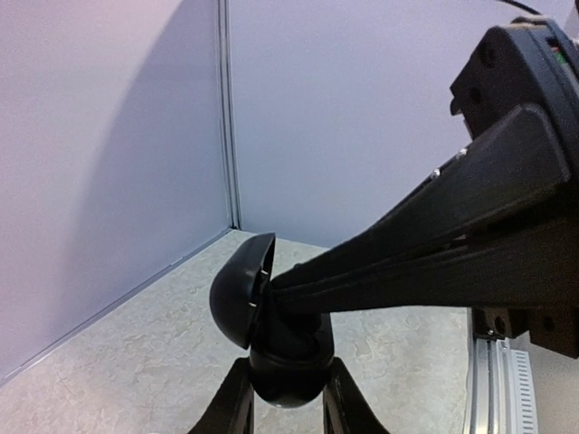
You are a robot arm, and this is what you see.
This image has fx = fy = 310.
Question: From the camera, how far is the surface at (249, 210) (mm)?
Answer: Roughly 1014 mm from the viewpoint.

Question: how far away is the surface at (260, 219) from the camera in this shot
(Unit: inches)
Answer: I'd say 40 in.

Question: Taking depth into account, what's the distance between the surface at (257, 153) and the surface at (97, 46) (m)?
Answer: It comes to 0.55 m.

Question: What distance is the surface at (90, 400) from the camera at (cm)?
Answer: Roughly 37 cm from the viewpoint.

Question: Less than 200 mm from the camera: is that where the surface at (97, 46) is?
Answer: no

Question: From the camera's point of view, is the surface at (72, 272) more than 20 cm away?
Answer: yes

